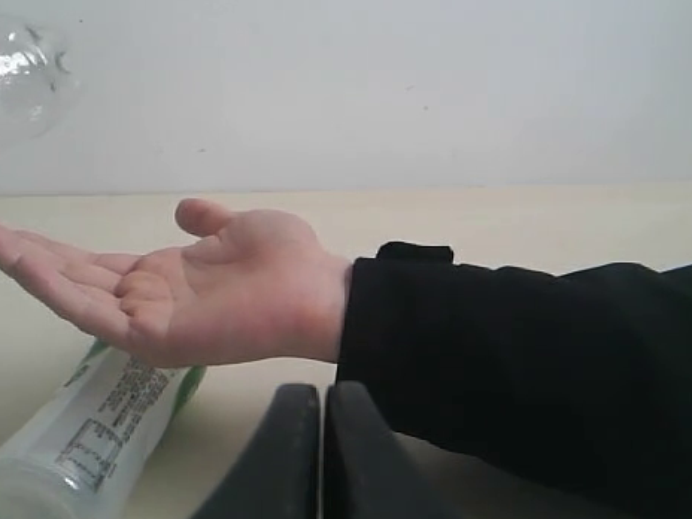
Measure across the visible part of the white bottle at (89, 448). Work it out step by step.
Physical span ≈ 5.5 cm
Endpoints: (39, 411), (135, 483)
Span in pixels = √((135 - 39)² + (483 - 411)²) = 120 px
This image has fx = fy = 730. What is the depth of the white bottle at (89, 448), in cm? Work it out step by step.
Depth = focal length · physical span / span in pixels = 730 · 5.5 / 120 = 33.5 cm
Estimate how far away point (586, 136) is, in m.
0.67
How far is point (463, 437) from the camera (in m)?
0.29
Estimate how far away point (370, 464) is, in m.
0.09
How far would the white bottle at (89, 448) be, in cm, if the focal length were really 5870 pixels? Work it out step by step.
Depth = focal length · physical span / span in pixels = 5870 · 5.5 / 120 = 269.0 cm
